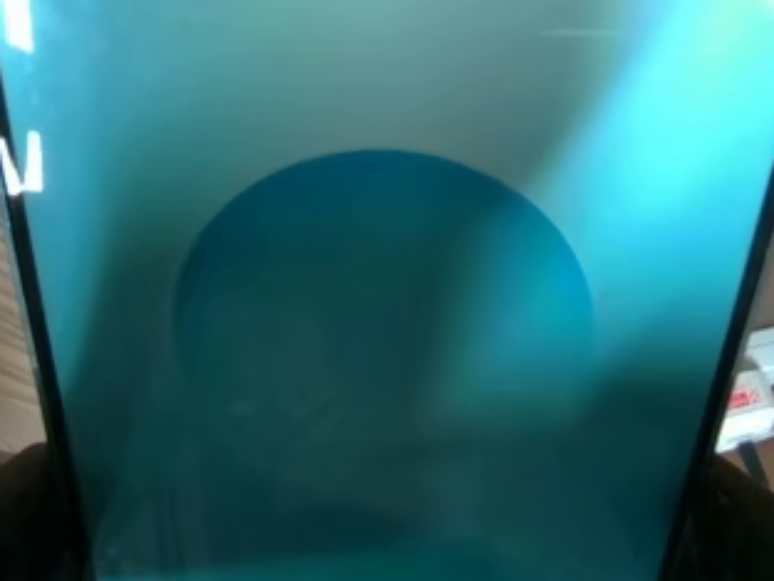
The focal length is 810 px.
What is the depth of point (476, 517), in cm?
8.5
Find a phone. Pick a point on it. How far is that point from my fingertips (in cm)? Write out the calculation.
Where the fingertips would meet: pixel (374, 489), depth ~ 9.5 cm
Phone: pixel (399, 55), depth ~ 6.2 cm
Ahead = object depth - fingertip depth = 6.2 - 9.5 = -3.3 cm
Right of the fingertips ~ 0.2 cm
Down from the fingertips ~ -4.5 cm
Straight-line distance = sqrt(ahead**2 + right**2 + down**2) = sqrt((-3.3)**2 + 0.2**2 + (-4.5)**2) = 5.6 cm
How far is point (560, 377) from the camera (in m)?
0.08
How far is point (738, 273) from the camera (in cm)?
7.1
